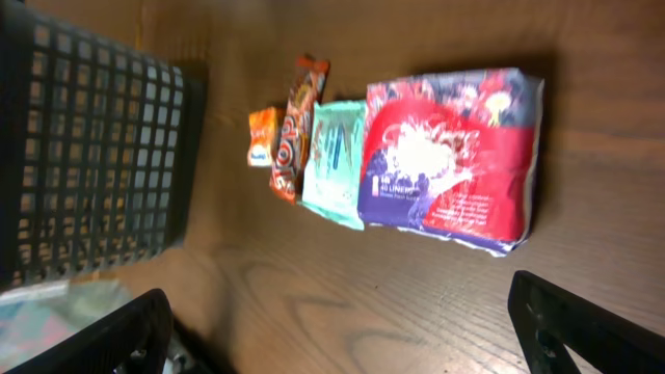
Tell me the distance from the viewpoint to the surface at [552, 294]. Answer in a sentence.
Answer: That's 7.8 centimeters.
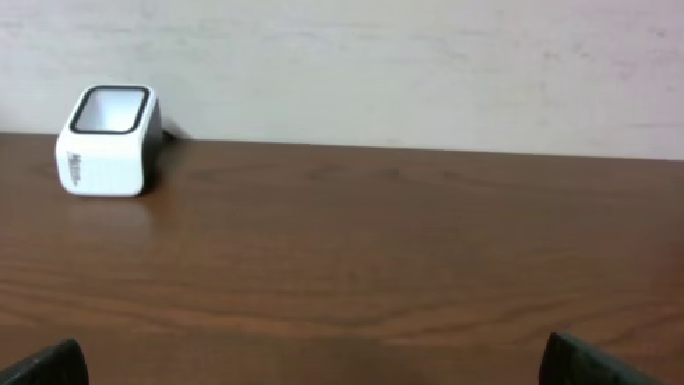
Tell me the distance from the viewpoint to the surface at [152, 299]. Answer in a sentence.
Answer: That's 33.6 centimeters.
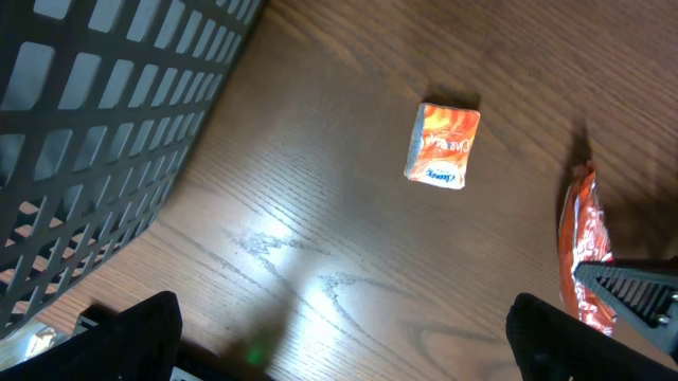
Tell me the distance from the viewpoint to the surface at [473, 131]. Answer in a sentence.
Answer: That's 31.4 centimeters.
